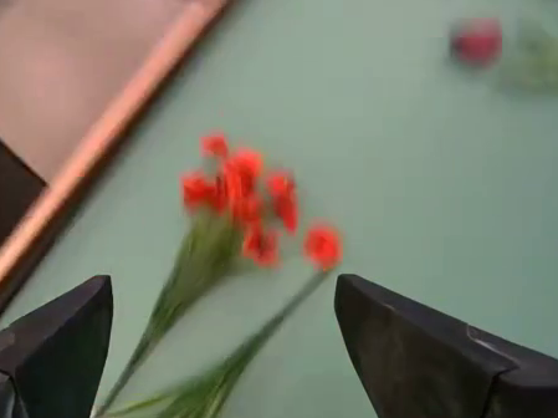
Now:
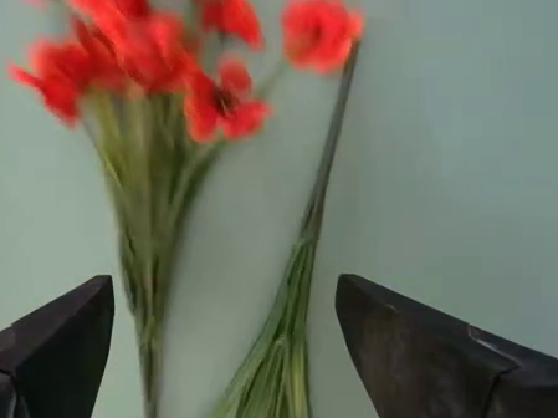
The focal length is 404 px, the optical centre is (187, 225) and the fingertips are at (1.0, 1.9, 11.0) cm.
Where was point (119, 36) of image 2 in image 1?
[234, 192]
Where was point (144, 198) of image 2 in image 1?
[195, 269]
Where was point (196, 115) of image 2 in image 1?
[247, 243]
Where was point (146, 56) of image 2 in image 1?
[241, 206]
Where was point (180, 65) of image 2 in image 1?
[254, 218]
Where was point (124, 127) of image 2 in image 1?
[209, 229]
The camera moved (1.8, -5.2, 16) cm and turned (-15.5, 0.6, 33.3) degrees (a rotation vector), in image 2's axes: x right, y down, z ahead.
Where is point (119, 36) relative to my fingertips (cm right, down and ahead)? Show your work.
Match in image 1: (234, 192)
Lens distortion: small
With the camera's turn undone = (234, 192) rotated by (15.5, -0.6, -33.3) degrees = (173, 62)
Disparity in x = 173 - 119 = 54 px
Pixels from centre = 173 - 187 = -14 px
Depth = (focal length · move right - pixels from centre · move ahead) / disparity = (404 · 1.8 - (-14) · 16) / 54 = (727.2 - (-224)) / 54 = 951.2 / 54 = 17.6 cm
Right of the camera = (x - centre x) · depth / focal length = (119 - 187) · 17.6 / 404 = -3.0 cm
Down from the camera = (y - centre y) · depth / focal length = (36 - 225) · 17.6 / 404 = -8.2 cm
From the fingertips = (right, down, depth) - fingertips = (-3.0, -8.2, 17.6) - (1.0, 1.9, 11.0) = (-4.0, -10.1, 6.6) cm
Between the fingers? no
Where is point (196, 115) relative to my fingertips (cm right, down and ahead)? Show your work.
Match in image 1: (247, 243)
Lens distortion: small, but the parallax is too slight for a reliable depth
Estimated depth ≈ 15.1 cm
Right of the camera = (x - centre x) · depth / focal length = (196 - 187) · 15.1 / 404 = 0.3 cm
Down from the camera = (y - centre y) · depth / focal length = (115 - 225) · 15.1 / 404 = -4.1 cm
From the fingertips = (right, down, depth) - fingertips = (0.3, -4.1, 15.1) - (1.0, 1.9, 11.0) = (-0.7, -6.0, 4.1) cm
Between the fingers? no
